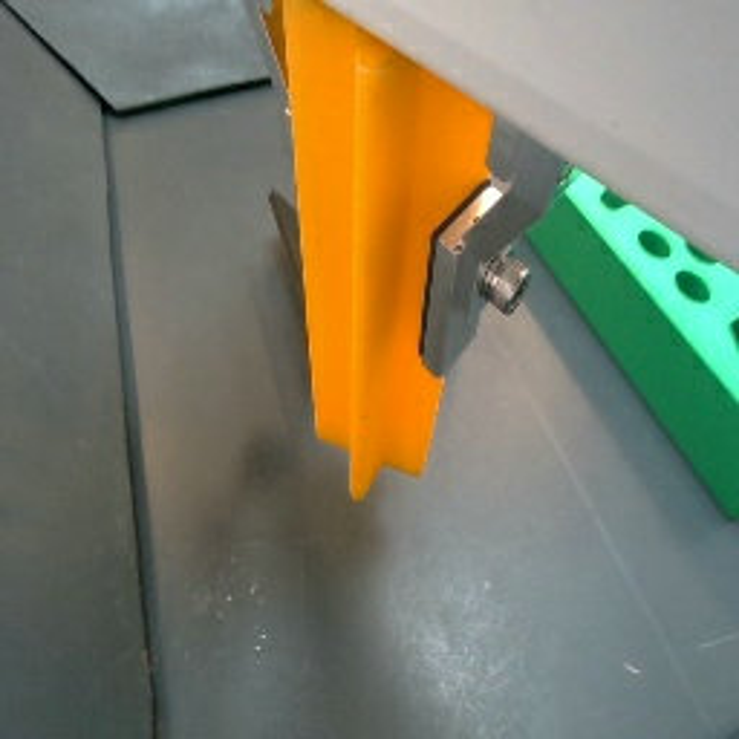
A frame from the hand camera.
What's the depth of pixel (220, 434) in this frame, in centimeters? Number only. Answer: 28.0
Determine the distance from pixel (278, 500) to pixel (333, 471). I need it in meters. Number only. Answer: 0.035
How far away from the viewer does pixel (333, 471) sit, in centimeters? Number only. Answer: 27.2
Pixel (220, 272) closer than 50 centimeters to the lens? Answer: yes
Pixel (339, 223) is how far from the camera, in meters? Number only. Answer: 0.137
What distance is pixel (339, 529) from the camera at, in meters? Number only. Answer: 0.256
